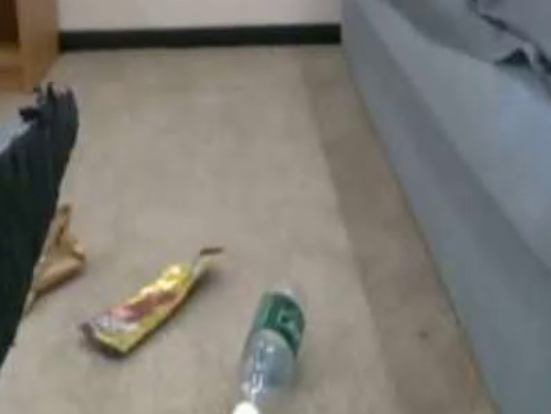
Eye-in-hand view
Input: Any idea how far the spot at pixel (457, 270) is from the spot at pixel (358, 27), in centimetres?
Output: 71.3 centimetres or so.
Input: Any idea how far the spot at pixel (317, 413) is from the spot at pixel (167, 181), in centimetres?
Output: 58.1 centimetres or so.
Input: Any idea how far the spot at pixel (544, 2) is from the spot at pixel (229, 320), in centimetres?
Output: 50.7 centimetres or so.
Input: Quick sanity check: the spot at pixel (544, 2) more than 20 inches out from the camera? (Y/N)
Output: Y.
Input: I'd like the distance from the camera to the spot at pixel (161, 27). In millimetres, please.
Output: Close to 1976 millimetres.
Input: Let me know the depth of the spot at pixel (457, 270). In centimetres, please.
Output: The camera is 87.4 centimetres from the spot at pixel (457, 270).
